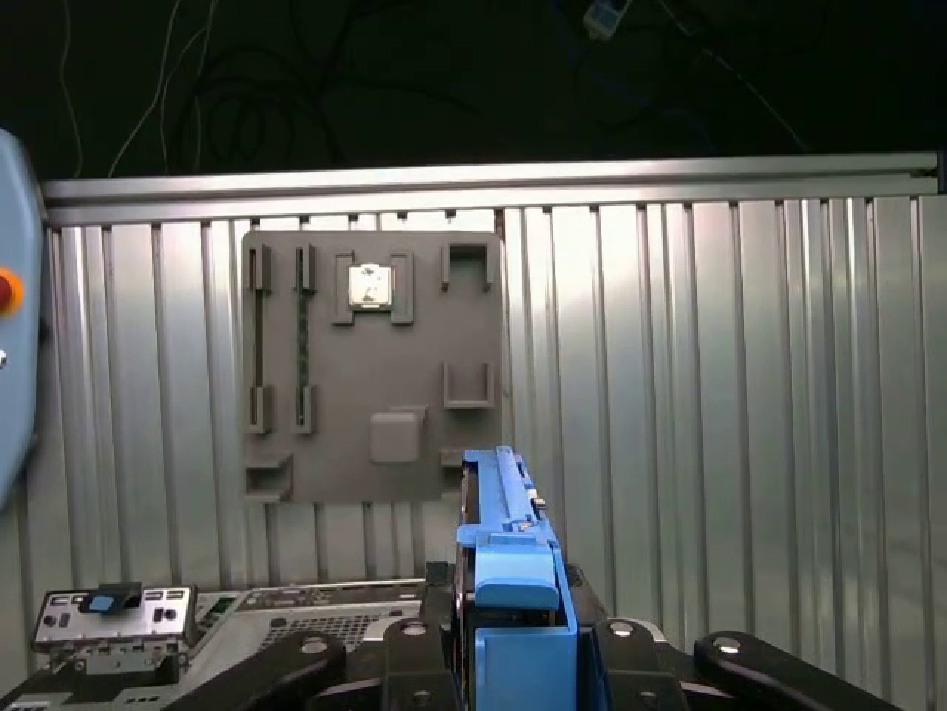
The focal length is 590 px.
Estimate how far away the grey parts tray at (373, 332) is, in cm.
47.9
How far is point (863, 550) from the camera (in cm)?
50.3
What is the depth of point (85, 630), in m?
0.341
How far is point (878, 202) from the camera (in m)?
0.501
